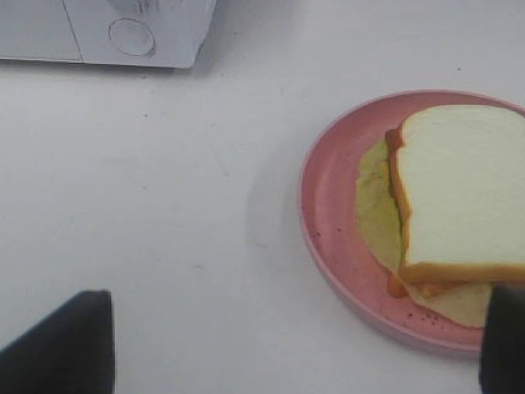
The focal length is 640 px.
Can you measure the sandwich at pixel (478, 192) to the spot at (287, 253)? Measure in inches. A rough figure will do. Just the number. 5
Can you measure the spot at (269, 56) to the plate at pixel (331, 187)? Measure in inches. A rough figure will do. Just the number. 7
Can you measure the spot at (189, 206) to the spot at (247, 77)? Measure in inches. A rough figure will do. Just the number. 6
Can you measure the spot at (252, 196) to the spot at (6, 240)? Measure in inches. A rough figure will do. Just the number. 7
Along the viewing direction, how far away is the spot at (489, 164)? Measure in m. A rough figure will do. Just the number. 0.40
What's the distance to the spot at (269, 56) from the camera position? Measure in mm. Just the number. 553
